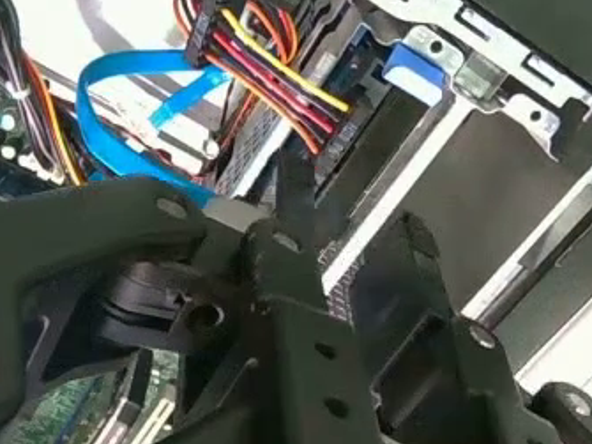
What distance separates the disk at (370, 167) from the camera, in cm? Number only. 21.1
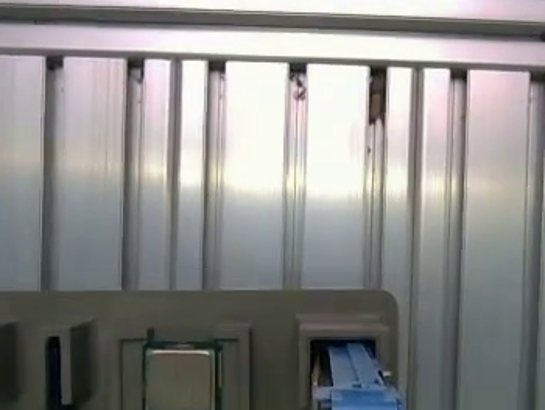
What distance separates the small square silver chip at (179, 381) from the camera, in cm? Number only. 28.4
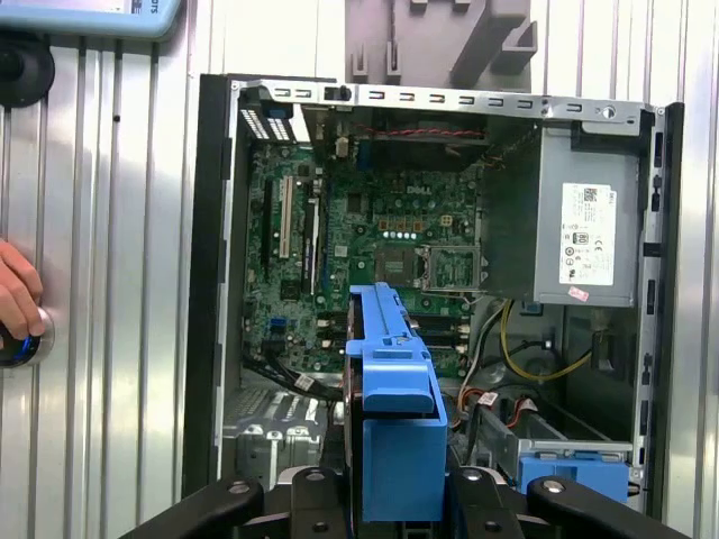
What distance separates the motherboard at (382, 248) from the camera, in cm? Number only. 47.9
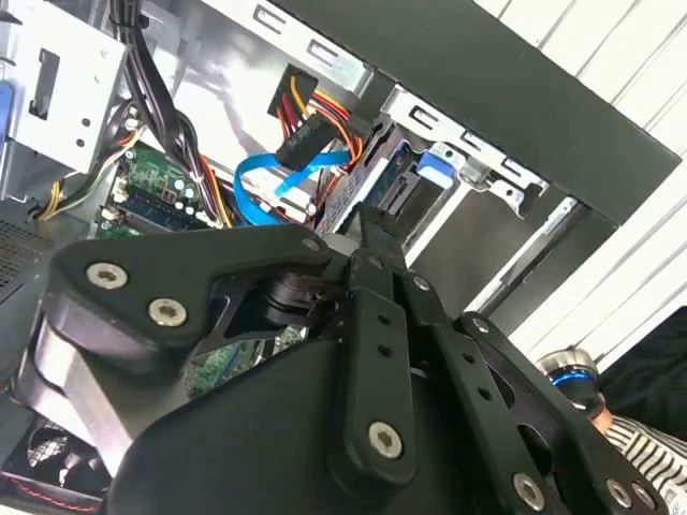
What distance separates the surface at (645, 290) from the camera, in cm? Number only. 42.2
